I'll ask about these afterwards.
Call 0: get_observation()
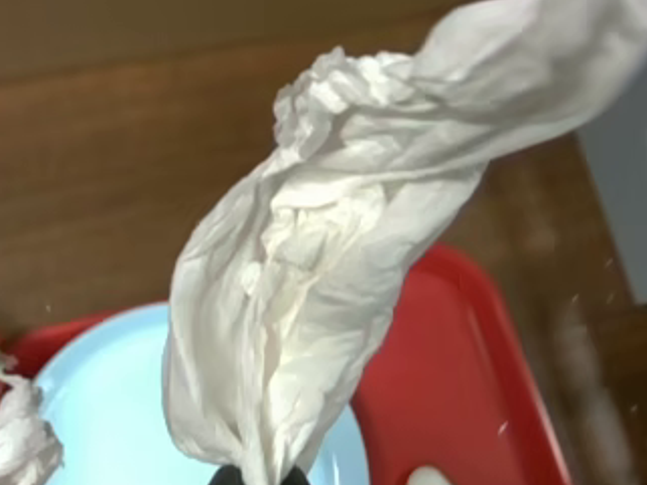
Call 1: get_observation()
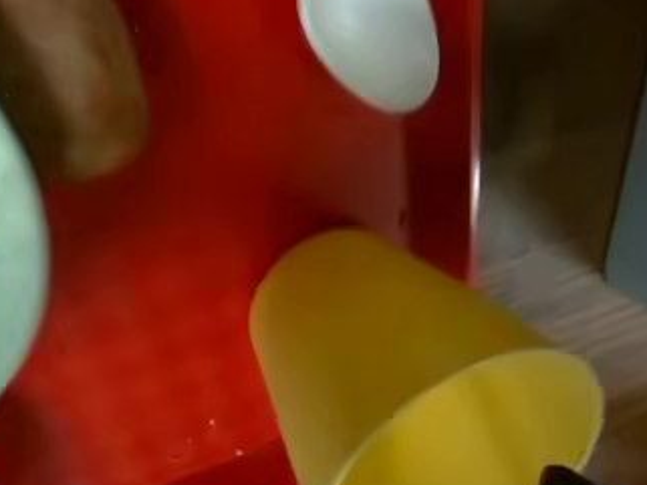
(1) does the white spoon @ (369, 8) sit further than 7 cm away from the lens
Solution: yep
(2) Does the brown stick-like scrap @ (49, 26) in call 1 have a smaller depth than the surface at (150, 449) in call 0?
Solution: yep
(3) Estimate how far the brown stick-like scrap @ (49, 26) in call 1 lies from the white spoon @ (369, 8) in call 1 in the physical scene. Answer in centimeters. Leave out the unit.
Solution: 8.2
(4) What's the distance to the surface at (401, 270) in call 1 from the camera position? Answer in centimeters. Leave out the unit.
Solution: 18.1
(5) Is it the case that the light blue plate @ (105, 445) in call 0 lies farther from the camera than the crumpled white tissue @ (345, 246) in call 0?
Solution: yep
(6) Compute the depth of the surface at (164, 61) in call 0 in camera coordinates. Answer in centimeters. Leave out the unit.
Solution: 41.1
